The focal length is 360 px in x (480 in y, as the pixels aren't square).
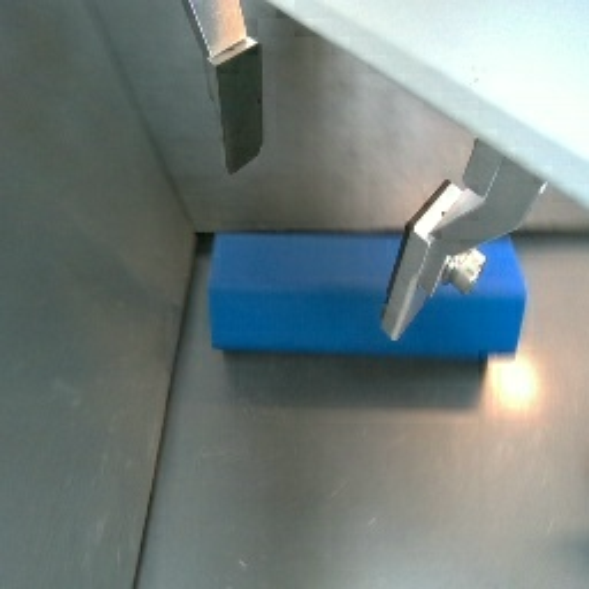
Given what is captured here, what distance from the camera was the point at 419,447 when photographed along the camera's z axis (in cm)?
17.7

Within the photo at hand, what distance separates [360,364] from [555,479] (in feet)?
0.325

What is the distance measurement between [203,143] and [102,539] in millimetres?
173

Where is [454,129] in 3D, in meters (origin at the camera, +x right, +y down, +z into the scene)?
(0.107, -0.080, 0.229)

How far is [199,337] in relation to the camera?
8.22 inches

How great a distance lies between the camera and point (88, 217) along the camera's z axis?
0.178 meters

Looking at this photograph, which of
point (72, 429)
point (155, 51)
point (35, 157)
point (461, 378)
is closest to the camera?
point (72, 429)

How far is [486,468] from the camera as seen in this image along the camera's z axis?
17.2 centimetres

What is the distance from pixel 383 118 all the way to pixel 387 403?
5.27 inches

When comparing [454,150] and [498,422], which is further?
[454,150]

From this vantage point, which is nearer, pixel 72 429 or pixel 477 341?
pixel 72 429

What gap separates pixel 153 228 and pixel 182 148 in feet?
0.163

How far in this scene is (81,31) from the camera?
0.210 metres

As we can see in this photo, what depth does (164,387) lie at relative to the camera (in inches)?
7.21

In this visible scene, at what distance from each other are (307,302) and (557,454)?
0.135 metres

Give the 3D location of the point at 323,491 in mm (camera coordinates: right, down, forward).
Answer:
(17, 68, 168)

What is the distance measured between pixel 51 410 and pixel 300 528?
0.110 meters

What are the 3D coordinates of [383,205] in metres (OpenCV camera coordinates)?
(0.062, -0.044, 0.234)

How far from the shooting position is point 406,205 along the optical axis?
0.767 ft

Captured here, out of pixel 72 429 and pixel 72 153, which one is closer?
pixel 72 429

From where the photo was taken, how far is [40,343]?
5.67 inches

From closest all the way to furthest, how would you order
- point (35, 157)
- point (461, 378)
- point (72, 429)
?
point (72, 429) → point (35, 157) → point (461, 378)

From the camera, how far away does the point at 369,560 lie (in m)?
0.154
